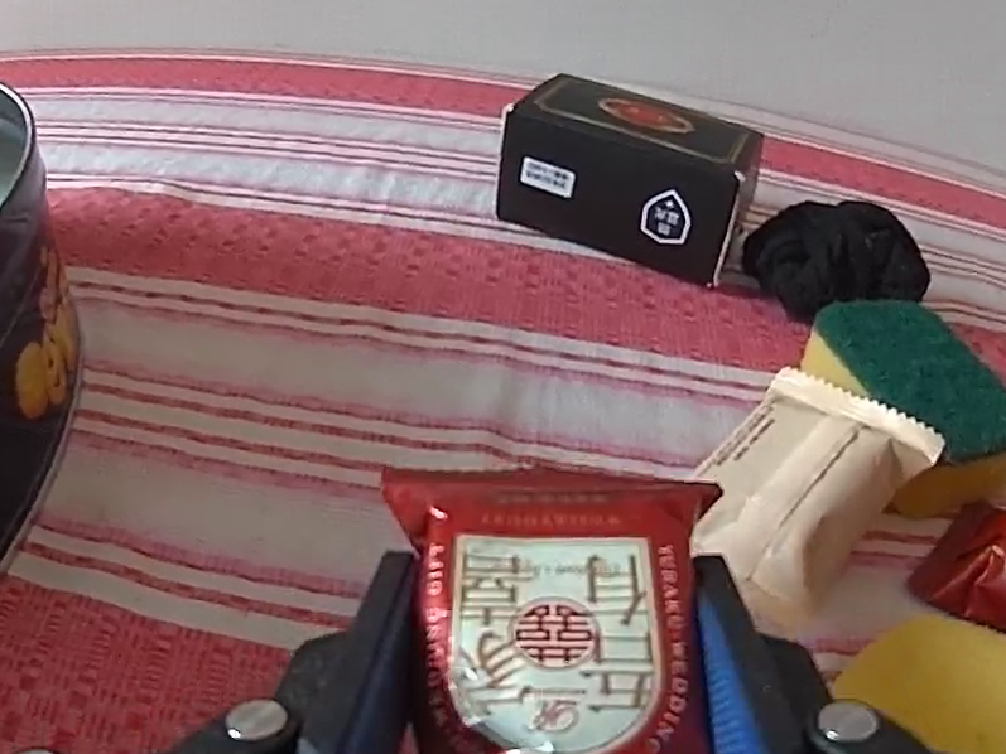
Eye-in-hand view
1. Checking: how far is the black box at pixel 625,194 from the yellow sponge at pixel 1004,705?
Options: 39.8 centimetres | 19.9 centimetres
19.9 centimetres
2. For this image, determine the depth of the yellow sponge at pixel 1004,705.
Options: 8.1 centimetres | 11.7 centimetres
11.7 centimetres
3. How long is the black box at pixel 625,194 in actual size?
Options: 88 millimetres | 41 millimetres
88 millimetres
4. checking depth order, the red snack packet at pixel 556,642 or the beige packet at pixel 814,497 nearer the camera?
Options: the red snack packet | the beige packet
the red snack packet
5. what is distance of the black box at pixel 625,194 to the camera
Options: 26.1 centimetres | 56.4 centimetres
26.1 centimetres
